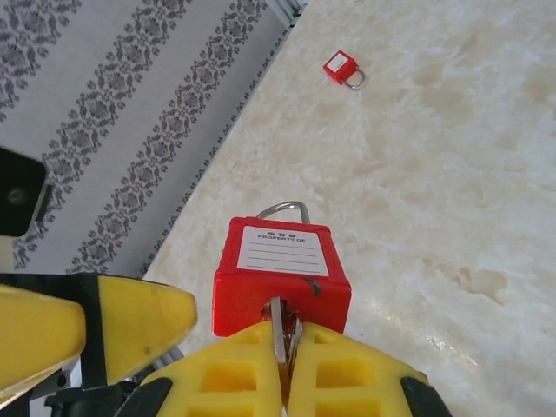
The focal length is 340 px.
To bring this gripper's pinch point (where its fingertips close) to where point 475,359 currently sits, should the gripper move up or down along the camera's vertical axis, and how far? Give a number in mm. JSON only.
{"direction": "down", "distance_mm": 90}

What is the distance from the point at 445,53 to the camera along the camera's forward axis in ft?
1.440

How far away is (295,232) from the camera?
12.0cm

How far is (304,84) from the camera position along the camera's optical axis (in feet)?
1.964

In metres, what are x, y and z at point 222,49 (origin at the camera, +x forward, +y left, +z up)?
(0.714, 0.116, 0.341)

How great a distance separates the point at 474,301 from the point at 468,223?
0.077m

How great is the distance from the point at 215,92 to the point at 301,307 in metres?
0.712

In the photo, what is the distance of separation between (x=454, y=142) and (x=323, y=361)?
38.0 cm

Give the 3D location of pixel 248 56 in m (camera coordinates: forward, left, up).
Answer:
(0.754, 0.067, 0.346)

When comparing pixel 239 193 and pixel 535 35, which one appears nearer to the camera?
pixel 535 35

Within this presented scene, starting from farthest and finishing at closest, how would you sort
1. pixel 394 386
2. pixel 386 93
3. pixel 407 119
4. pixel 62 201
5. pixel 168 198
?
pixel 168 198, pixel 62 201, pixel 386 93, pixel 407 119, pixel 394 386

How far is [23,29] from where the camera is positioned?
1.664ft

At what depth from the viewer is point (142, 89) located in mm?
637

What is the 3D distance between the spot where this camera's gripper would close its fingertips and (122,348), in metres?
0.110

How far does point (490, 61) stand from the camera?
0.396 meters

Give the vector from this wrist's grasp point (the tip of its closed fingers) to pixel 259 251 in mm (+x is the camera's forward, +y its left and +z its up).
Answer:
(11, 6, 23)

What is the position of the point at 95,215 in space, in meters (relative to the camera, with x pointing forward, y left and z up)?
(0.646, 0.347, -0.005)

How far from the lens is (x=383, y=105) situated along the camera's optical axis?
0.467 m

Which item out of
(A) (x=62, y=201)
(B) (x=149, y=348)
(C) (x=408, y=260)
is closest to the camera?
(B) (x=149, y=348)

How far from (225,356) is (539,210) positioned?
340mm

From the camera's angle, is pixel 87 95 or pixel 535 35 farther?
pixel 87 95

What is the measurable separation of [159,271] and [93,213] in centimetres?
16.8

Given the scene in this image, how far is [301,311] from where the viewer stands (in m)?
0.093

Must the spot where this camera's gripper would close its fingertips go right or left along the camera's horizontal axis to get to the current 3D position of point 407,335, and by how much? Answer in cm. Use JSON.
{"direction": "right", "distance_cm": 12.5}

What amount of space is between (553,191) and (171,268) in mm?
553

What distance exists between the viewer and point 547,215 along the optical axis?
29.9 centimetres

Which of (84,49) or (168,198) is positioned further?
(168,198)
